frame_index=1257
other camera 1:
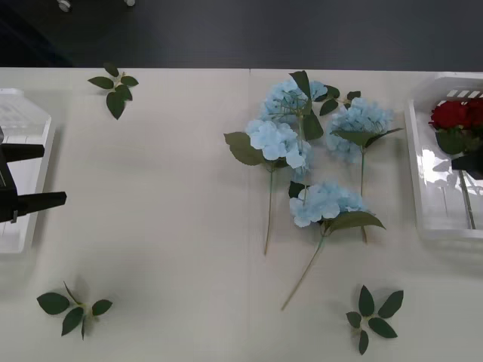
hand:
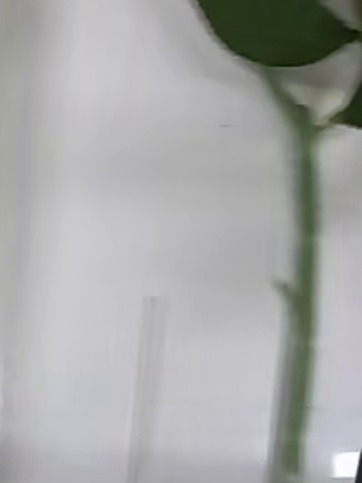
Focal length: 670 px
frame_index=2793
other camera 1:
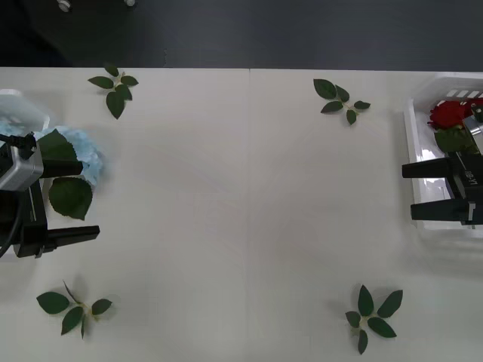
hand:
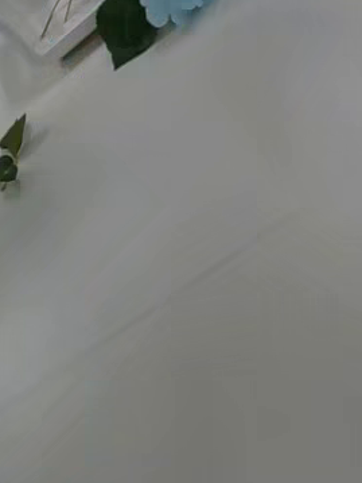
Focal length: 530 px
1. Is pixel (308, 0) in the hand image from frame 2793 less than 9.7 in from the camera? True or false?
False.
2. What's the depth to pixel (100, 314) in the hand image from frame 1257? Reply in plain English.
Maybe 9.0 in.
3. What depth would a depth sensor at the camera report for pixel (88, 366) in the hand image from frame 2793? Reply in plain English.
Close to 17.4 in.
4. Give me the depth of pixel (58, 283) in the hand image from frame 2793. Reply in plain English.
20.2 in from the camera.
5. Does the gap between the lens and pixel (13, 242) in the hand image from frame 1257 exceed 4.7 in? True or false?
True.
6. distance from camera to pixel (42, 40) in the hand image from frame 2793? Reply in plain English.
32.6 in.
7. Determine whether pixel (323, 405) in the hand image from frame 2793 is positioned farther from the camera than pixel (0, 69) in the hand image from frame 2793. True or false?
False.
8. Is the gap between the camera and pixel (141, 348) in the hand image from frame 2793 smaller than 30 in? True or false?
True.
